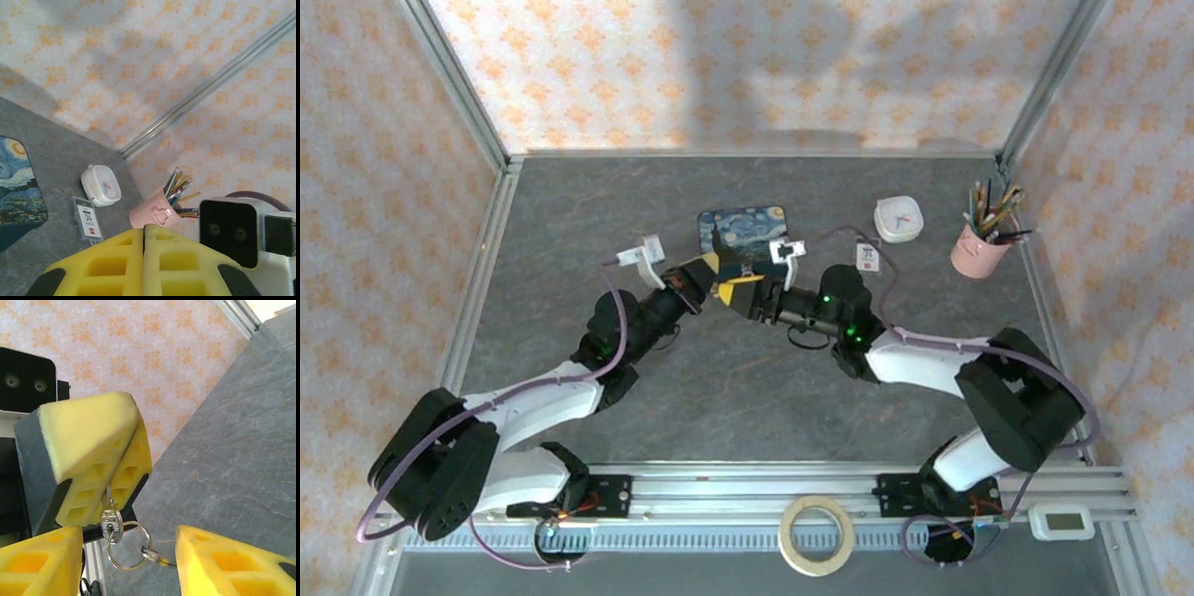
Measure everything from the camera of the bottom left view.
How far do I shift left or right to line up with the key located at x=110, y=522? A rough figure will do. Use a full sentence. Seen from the wrist camera, the key located at x=110, y=522 is offset from the fingertips by 1 centimeter left.
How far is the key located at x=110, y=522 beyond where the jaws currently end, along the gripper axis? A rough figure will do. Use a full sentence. The approach depth from the fingertips to the key located at x=110, y=522 is about 2 centimeters.
